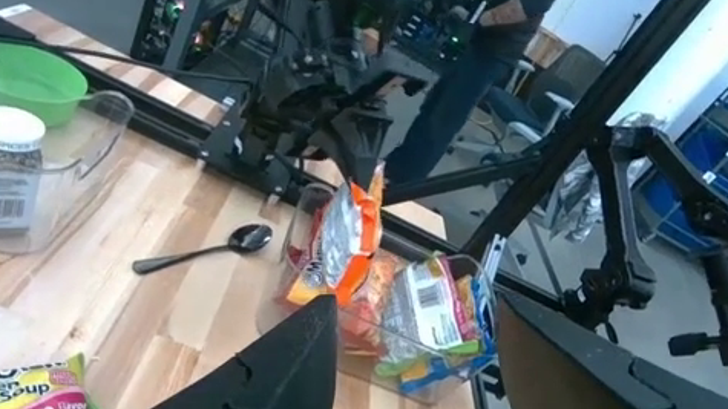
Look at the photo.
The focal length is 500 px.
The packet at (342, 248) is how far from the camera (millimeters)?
roughly 473 mm
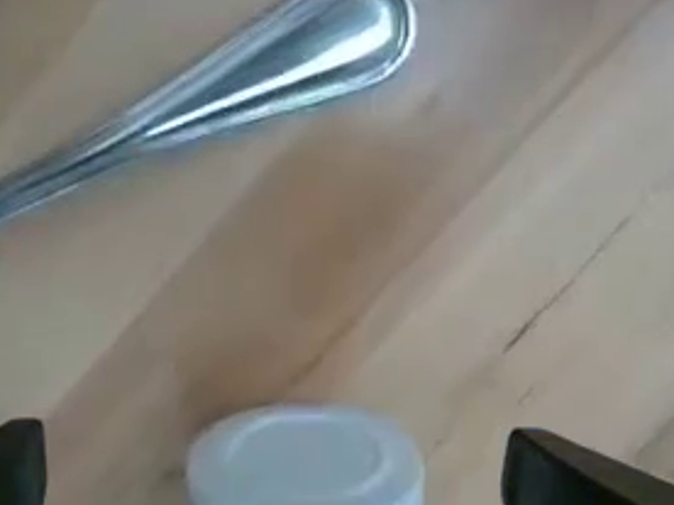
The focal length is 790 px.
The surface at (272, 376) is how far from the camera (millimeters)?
roughly 168 mm
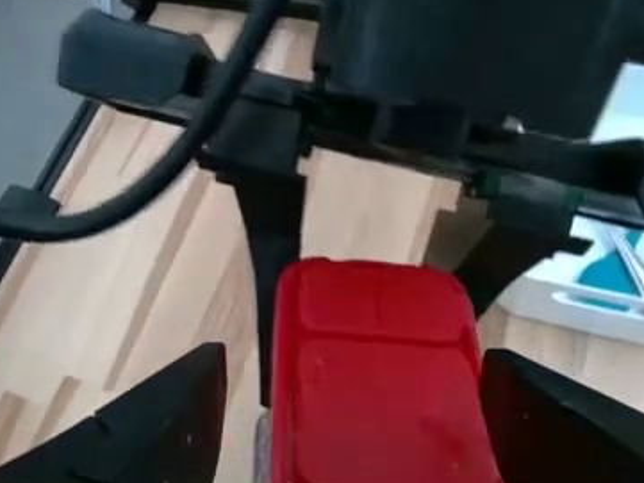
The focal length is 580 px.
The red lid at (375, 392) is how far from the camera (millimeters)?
roughly 119 mm
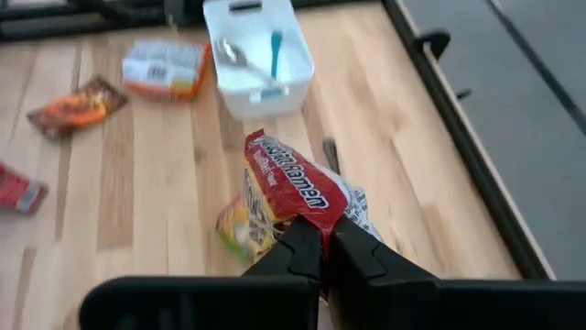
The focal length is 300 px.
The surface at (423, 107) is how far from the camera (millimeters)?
roughly 502 mm
